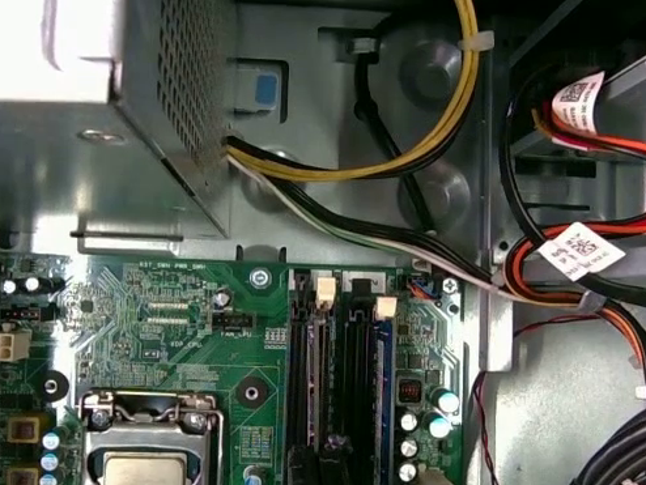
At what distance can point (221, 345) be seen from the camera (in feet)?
0.632

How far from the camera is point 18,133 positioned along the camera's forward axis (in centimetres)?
6.8

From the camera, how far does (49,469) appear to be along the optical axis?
174 mm

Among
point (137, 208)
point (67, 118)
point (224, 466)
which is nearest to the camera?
point (67, 118)

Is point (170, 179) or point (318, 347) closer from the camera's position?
point (170, 179)

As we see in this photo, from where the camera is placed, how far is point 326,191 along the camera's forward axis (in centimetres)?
21.0

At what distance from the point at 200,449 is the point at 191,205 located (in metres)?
0.103

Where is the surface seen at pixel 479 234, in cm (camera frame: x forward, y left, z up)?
(21.6, -6.3, 0.3)

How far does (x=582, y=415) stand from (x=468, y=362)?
57 millimetres

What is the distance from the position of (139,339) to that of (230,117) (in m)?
0.091

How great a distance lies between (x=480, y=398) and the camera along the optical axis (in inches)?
8.14

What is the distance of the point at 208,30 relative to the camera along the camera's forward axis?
0.131 m

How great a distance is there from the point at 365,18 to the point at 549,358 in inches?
6.36

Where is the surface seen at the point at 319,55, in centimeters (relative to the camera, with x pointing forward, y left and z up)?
(21.9, 0.2, 7.8)

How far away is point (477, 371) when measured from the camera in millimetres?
210

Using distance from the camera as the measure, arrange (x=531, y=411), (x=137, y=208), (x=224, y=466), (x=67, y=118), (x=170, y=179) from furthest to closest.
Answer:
(x=531, y=411) → (x=224, y=466) → (x=137, y=208) → (x=170, y=179) → (x=67, y=118)

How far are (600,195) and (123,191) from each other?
189 millimetres

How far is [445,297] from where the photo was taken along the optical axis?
0.202 m

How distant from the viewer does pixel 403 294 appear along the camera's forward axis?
201 mm

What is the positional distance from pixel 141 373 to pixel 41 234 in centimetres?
6.7

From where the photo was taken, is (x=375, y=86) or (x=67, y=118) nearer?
(x=67, y=118)

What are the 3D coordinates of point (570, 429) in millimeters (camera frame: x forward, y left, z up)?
(220, -103, -78)

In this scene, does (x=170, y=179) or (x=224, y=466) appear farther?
(x=224, y=466)
